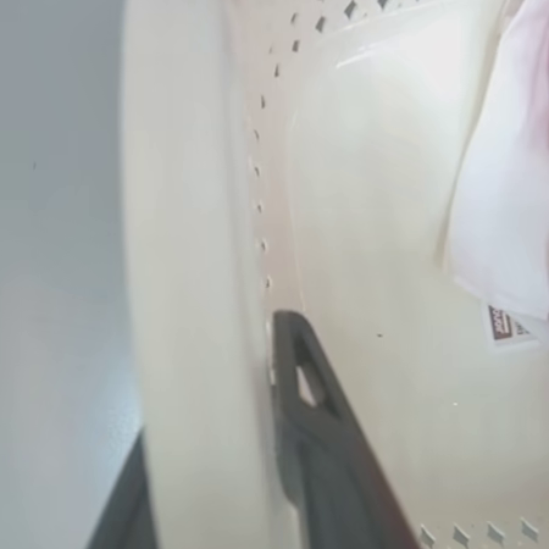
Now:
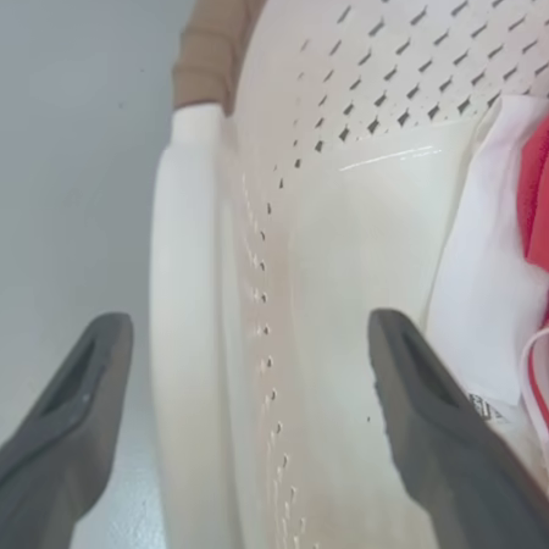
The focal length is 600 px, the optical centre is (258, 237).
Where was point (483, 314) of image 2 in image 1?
[510, 218]
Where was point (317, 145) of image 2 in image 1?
[319, 23]
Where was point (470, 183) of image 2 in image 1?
[498, 66]
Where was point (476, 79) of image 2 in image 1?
out of view
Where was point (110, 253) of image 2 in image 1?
[79, 158]
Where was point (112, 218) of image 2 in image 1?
[79, 118]
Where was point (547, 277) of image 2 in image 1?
out of view
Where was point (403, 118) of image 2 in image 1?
out of view
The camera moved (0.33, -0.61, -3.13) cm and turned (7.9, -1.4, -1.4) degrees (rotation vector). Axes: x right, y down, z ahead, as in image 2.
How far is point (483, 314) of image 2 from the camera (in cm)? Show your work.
In image 1: (510, 218)
Lens distortion: small
Corrected for the turn = (510, 218) rotated by (-7.9, 1.4, 1.4) degrees = (528, 308)
Parallax in x = 528 - 483 = 45 px
Pixels from centre = 528 - 258 = 270 px
Depth = (focal length * move right - pixels from centre * move ahead) / parallax = (600 * 0.33 - 270 * (-3.13)) / 45 = (198 - (-845.1)) / 45 = 1043.1 / 45 = 23.2 cm
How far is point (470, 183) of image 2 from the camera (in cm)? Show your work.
In image 1: (498, 66)
Lens distortion: small
Corrected for the turn = (498, 66) rotated by (-7.9, 1.4, 1.4) degrees = (511, 157)
Parallax in x = 511 - 470 = 41 px
Pixels from centre = 511 - 258 = 253 px
Depth = (focal length * move right - pixels from centre * move ahead) / parallax = (600 * 0.33 - 253 * (-3.13)) / 41 = (198 - (-791.89)) / 41 = 989.89 / 41 = 24.1 cm
